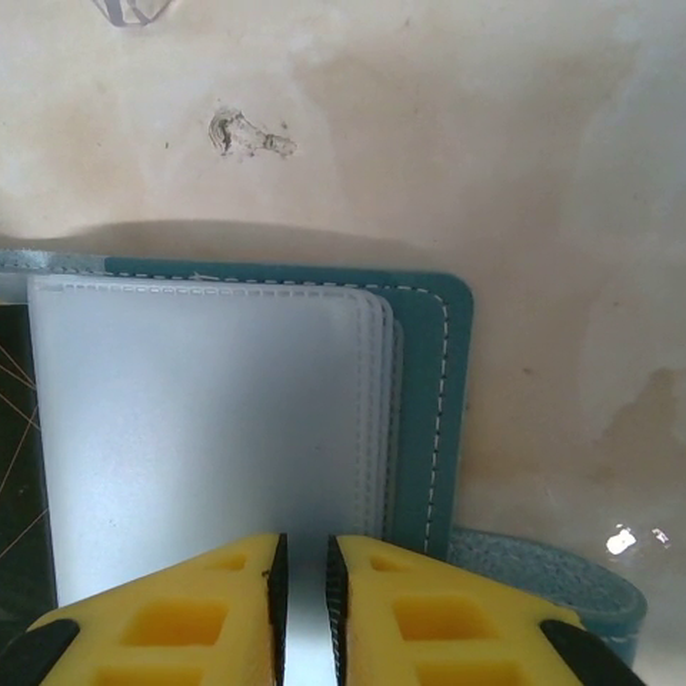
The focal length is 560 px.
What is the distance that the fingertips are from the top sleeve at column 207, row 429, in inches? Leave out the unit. 1.1
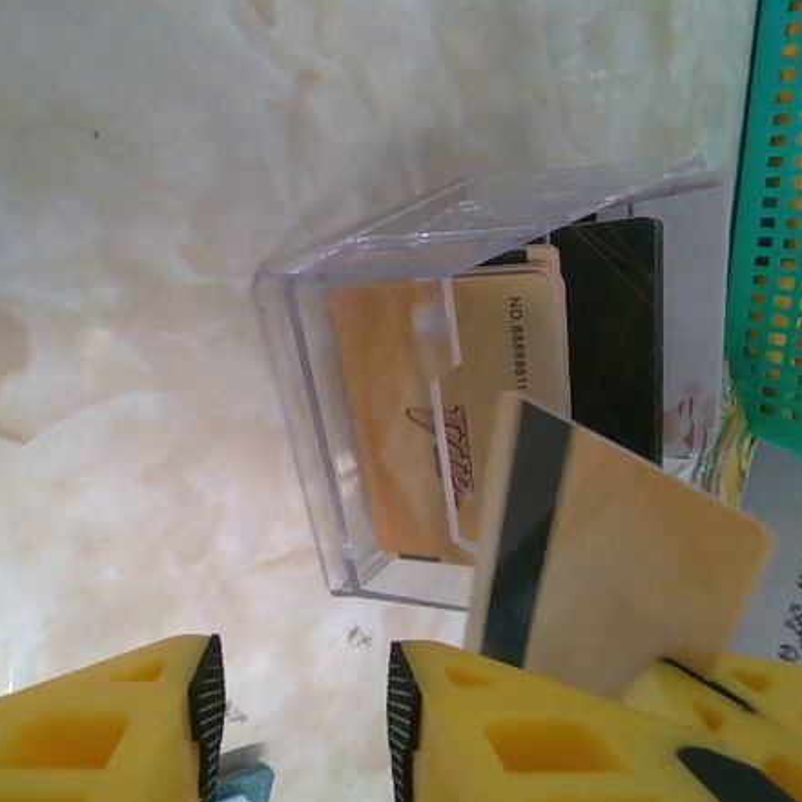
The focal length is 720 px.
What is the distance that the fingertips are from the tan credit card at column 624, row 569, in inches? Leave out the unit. 2.7
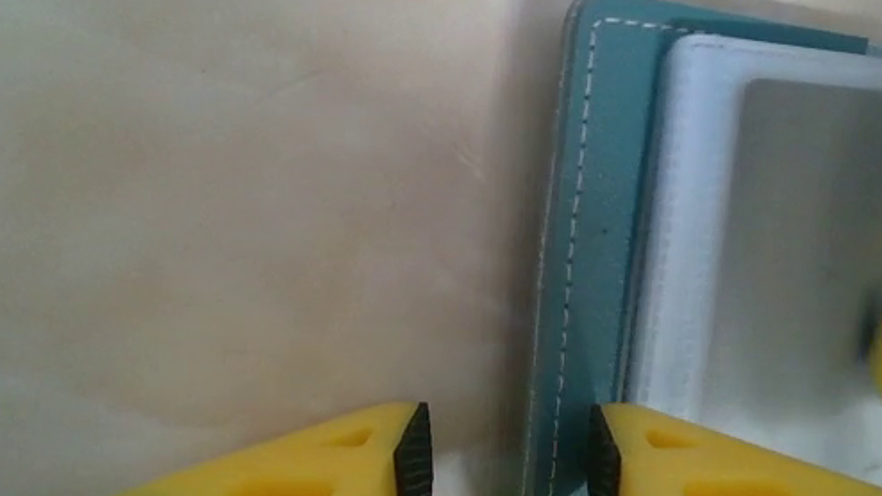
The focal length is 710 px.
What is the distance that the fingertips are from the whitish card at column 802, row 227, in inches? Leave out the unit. 2.1
